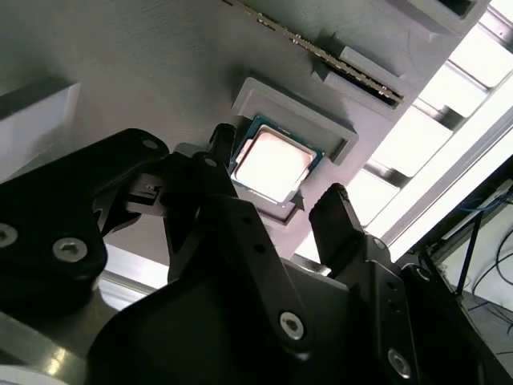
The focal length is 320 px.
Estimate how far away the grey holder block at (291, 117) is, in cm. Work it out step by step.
Real size: about 5.8 cm
Opposite edges: (239, 92), (352, 148)
Apparent size = sqrt((352 - 239)^2 + (148 - 92)^2) = 126 px
Depth = focal length * real size / apparent size = 320 * 5.8 / 126 = 14.7 cm
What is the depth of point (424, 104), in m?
0.156
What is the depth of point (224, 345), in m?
0.062
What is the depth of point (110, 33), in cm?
13.4
